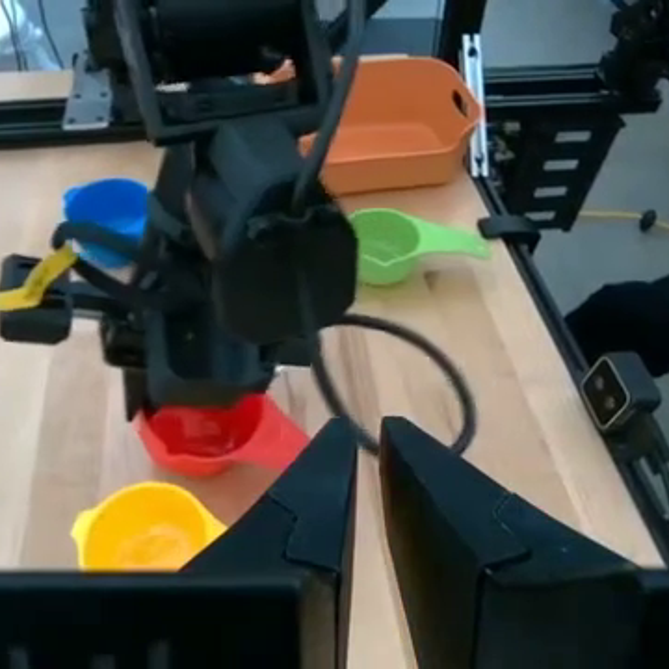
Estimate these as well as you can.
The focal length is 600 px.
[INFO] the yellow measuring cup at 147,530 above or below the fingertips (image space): below
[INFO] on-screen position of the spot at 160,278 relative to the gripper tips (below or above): above
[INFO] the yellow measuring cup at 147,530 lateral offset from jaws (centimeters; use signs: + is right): -11.7
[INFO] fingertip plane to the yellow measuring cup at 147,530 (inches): 8.6
